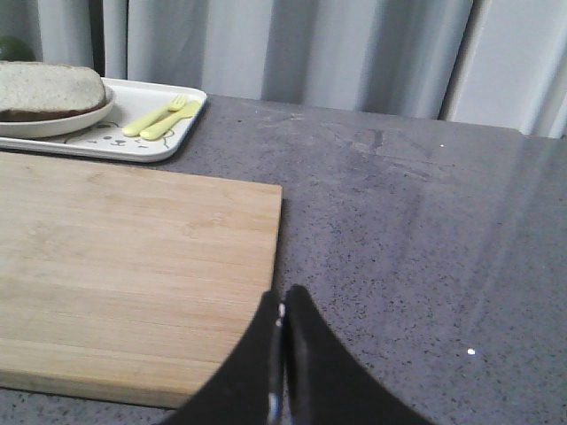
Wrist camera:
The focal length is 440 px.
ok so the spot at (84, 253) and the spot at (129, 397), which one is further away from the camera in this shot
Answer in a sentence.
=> Of the spot at (84, 253) and the spot at (129, 397), the one sitting further away is the spot at (84, 253).
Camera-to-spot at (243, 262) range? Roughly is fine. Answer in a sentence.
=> The spot at (243, 262) is at a depth of 12 inches.
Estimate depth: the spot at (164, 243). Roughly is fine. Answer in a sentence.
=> Along the camera's viewing axis, the spot at (164, 243) is 13 inches out.
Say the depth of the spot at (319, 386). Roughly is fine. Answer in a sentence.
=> From the viewpoint of this photo, the spot at (319, 386) is 3 inches away.
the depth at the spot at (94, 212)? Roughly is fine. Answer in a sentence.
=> As far as I can tell, the spot at (94, 212) is 14 inches from the camera.
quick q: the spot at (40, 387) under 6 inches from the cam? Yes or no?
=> No
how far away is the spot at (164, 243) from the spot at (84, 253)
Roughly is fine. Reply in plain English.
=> Straight-line distance, the spot at (84, 253) to the spot at (164, 243): 2 inches.
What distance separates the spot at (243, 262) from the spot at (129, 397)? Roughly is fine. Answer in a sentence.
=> Measured point to point, the spot at (243, 262) and the spot at (129, 397) are 5 inches apart.
